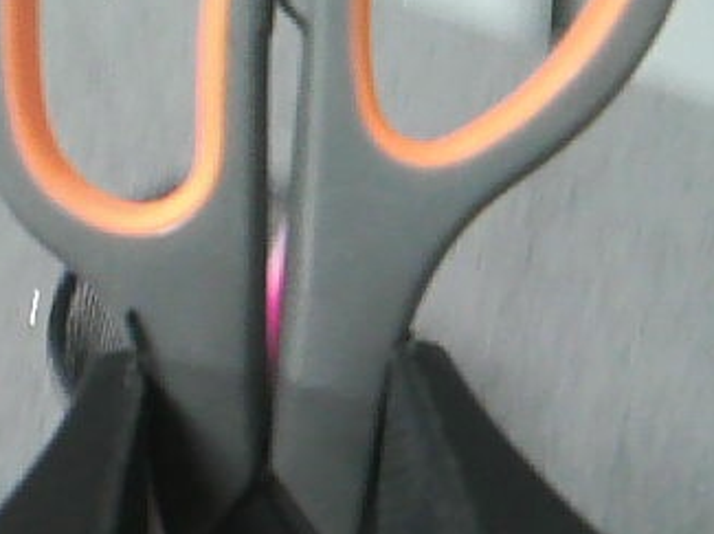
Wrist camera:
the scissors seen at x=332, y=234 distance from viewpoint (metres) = 0.105
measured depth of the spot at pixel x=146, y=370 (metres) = 0.107
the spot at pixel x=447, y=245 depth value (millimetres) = 108
